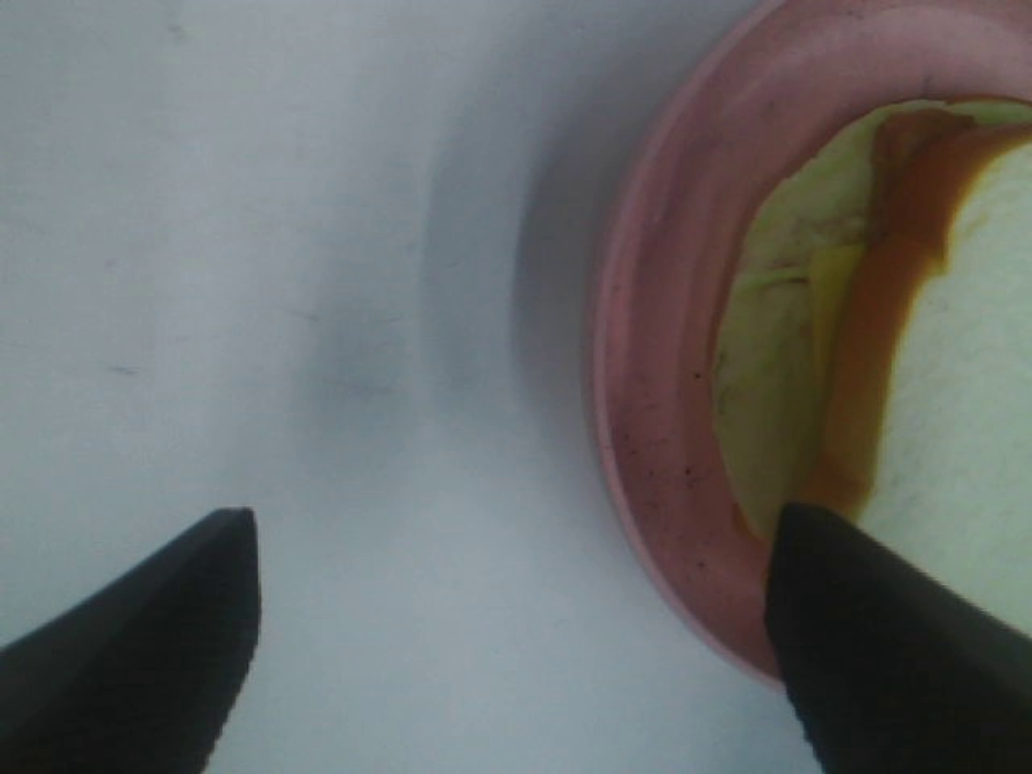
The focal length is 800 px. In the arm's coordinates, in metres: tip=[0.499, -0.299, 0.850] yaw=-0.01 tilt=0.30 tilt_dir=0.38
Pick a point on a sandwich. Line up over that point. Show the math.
Sandwich: pixel (952, 371)
Spot straight below the gripper: (405, 387)
Offset right in the image ~ 0.120 m
Offset up in the image ~ 0.010 m
Image right, in the arm's axes = (cos(yaw), sin(yaw)) = (cos(-0.01), sin(-0.01)) = (1.000, -0.010)
Image up, in the arm's axes = (-sin(yaw), cos(yaw)) = (0.010, 1.000)
Move = offset right * image right + offset up * image up = 0.120 * (1.000, -0.010) + 0.010 * (0.010, 1.000) = (0.120, 0.009) m
Goal = tip + move = (0.499, -0.299) + (0.120, 0.009) = (0.619, -0.290) m
Length of the move = sqrt(0.120**2 + 0.009**2) = 0.120 m
Lined up before moving (within 0.02 m)? 0.120 >= 0.02, so no
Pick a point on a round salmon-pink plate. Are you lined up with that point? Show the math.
Round salmon-pink plate: pixel (645, 371)
Spot straight below the gripper: (405, 387)
Offset right in the image ~ 0.063 m
Offset up in the image ~ 0.003 m
Image right, in the arm's axes = (cos(yaw), sin(yaw)) = (cos(-0.01), sin(-0.01)) = (1.000, -0.010)
Image up, in the arm's axes = (-sin(yaw), cos(yaw)) = (0.010, 1.000)
Move = offset right * image right + offset up * image up = 0.063 * (1.000, -0.010) + 0.003 * (0.010, 1.000) = (0.063, 0.002) m
Goal = tip + move = (0.499, -0.299) + (0.063, 0.002) = (0.562, -0.297) m
Length of the move = sqrt(0.063**2 + 0.002**2) = 0.063 m
Lined up (within 0.02 m)? 0.063 >= 0.02, so no
